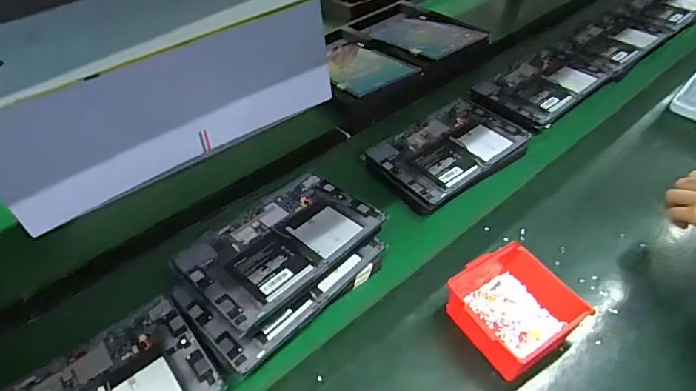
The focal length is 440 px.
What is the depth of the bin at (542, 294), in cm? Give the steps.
Opposite edges: (473, 259), (554, 351)
Real size ≈ 14.8 cm
Size in pixels = √((554 - 473)² + (351 - 259)²) = 123 px
Distance = focal length × real size / size in pixels = 440 × 14.8 / 123 = 52.9 cm
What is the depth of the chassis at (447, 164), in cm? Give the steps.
Opposite edges: (406, 203), (524, 128)
Real size ≈ 25.0 cm
Size in pixels = √((524 - 406)² + (203 - 128)²) = 140 px
Distance = focal length × real size / size in pixels = 440 × 25.0 / 140 = 78.6 cm
